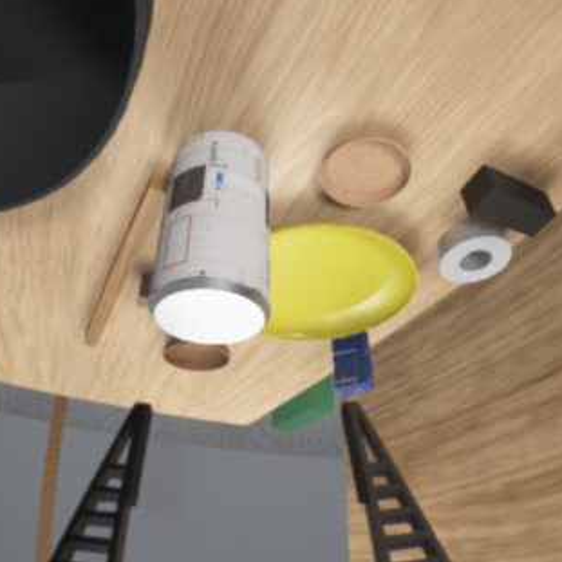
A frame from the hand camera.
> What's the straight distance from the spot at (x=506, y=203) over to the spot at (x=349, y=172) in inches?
5 in
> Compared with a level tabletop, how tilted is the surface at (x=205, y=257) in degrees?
90 deg
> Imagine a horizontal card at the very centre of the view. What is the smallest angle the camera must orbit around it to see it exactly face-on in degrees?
56 deg
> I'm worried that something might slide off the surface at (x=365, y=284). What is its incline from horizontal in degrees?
0 deg
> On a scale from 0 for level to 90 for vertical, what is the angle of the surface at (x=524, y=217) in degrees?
0 deg
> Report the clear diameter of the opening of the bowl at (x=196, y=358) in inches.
3 in
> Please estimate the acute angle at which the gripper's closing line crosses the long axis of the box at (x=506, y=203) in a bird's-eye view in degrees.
16 deg
